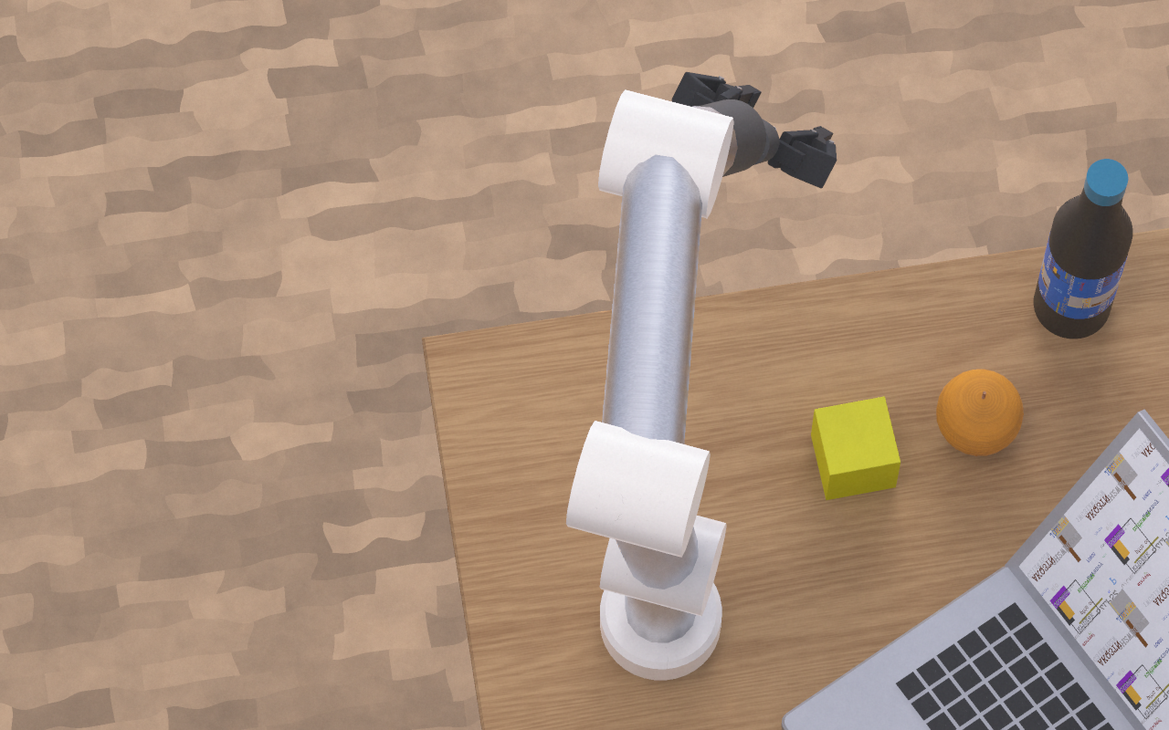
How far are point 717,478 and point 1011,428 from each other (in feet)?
0.742

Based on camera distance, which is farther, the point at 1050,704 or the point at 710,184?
the point at 1050,704

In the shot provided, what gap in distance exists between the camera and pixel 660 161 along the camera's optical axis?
2.596 m

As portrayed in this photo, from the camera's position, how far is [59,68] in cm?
398.8

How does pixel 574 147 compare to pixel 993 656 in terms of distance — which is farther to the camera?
pixel 574 147

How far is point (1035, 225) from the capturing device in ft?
12.853

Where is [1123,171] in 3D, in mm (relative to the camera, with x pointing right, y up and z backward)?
(389, 140, -2844)

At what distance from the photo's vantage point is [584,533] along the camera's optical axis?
2986 millimetres

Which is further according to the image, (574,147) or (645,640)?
(574,147)

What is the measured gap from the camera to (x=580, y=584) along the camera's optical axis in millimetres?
2970

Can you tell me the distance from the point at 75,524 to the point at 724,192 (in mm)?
722

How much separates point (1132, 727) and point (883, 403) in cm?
30.4

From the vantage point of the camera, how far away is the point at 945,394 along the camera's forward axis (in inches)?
117.20

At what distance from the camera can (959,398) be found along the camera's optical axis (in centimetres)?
296.5

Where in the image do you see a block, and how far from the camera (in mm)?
[855,448], 2953 mm

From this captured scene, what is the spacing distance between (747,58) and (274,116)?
48.1 centimetres

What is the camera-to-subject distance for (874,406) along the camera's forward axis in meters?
2.966

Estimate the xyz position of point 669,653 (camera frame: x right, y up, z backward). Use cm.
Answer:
(6.3, -21.4, -291.3)
